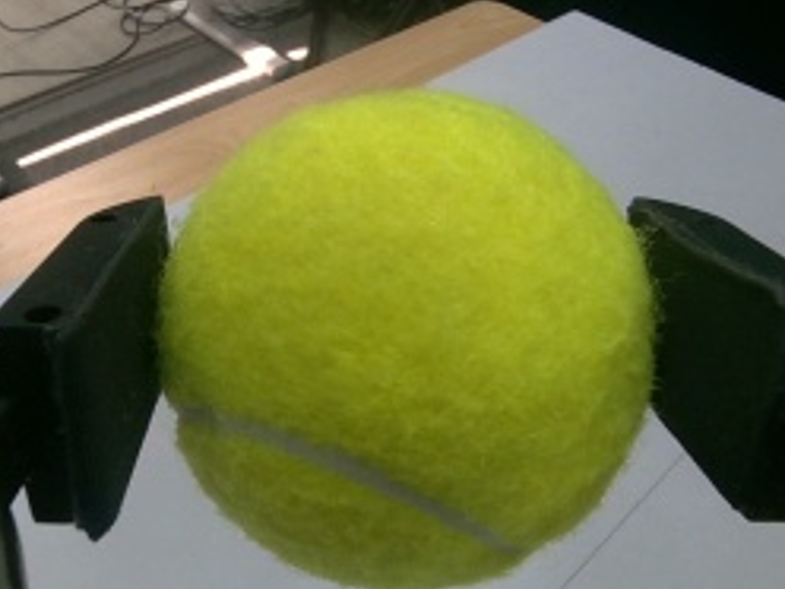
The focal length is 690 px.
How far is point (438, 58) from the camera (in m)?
0.592
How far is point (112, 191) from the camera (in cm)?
46.4
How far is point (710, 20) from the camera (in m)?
1.126
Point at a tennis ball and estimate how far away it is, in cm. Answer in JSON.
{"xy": [409, 302], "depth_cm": 8.0}
